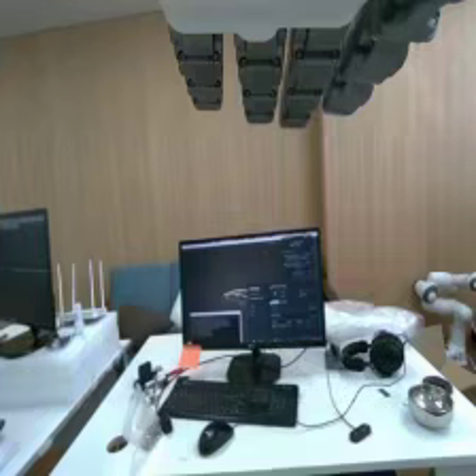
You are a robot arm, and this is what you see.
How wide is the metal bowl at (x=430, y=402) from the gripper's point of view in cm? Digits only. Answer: 10.9
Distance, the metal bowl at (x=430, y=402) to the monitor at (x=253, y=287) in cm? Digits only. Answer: 59.8
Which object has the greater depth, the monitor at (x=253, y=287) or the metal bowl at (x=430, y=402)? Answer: monitor
